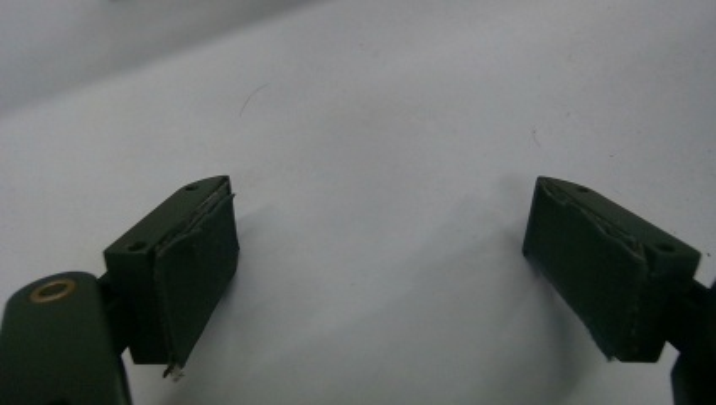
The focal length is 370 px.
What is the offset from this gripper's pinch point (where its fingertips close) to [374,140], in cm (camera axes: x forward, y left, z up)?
(1.0, 0.5, 2.2)

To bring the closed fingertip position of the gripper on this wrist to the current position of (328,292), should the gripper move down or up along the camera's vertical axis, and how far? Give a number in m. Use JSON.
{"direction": "down", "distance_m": 0.023}

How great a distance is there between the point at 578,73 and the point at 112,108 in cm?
16.7

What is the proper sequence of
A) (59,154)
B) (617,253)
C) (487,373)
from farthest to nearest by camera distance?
(59,154)
(487,373)
(617,253)

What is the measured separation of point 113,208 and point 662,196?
16.9 centimetres

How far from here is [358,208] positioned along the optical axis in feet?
0.363

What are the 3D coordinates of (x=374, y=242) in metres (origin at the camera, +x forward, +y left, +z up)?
(0.106, -0.005, -0.011)

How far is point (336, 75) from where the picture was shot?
0.133m

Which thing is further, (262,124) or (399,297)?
(262,124)

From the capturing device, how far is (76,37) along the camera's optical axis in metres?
0.138

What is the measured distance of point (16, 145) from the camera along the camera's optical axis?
4.62 inches

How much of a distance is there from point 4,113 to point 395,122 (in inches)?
5.19

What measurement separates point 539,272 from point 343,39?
107 mm

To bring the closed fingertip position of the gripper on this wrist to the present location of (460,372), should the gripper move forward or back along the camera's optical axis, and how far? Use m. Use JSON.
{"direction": "back", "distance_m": 0.020}

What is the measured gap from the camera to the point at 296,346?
0.094 m

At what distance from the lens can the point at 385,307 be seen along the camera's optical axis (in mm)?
98

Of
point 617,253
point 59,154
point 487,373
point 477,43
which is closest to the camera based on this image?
point 617,253

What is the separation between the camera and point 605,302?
0.239 ft

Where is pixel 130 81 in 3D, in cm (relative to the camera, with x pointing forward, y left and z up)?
(13.0, 8.1, 4.3)

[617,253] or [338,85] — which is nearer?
[617,253]

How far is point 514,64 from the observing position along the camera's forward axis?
137 millimetres

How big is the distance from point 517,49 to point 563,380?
0.378 feet

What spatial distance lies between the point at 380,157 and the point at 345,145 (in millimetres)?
12

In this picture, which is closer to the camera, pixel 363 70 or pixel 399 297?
pixel 399 297

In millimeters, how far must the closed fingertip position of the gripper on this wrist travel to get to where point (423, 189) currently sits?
12

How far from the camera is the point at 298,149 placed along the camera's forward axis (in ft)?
0.391

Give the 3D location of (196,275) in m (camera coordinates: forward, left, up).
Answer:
(0.072, 0.032, -0.014)
